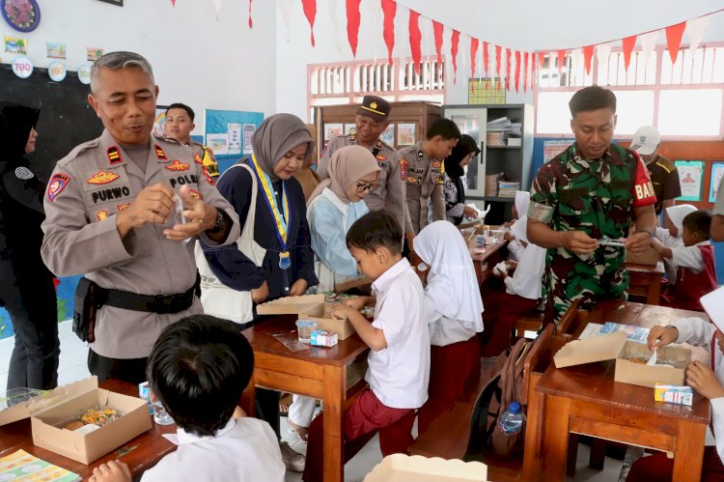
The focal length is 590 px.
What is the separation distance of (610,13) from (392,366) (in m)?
6.35

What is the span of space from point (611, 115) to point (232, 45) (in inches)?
202

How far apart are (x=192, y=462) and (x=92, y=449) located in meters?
0.32

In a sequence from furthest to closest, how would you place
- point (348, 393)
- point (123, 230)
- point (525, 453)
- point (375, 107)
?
point (375, 107) > point (348, 393) > point (525, 453) > point (123, 230)

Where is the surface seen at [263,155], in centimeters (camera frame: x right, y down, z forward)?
(-43, -37, 255)

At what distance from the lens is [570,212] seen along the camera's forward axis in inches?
103

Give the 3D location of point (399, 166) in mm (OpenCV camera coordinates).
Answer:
(276, -551, 4387)

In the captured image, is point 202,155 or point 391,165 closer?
point 202,155

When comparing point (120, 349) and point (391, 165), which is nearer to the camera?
point (120, 349)

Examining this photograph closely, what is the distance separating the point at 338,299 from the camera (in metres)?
2.71

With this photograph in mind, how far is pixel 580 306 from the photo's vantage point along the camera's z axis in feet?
8.76

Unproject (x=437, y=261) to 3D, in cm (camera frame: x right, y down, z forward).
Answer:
(39, 10, 306)

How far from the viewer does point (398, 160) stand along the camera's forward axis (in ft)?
14.4

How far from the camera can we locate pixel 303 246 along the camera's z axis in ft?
8.96

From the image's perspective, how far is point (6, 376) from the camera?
3971 mm

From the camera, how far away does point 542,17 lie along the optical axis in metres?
7.38

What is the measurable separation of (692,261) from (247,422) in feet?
12.0

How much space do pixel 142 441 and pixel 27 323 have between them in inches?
79.0

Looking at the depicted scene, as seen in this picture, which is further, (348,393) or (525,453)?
(348,393)

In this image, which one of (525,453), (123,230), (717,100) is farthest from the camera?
(717,100)

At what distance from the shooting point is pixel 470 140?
19.6ft

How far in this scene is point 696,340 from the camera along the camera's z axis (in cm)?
215

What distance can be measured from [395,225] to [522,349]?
72cm
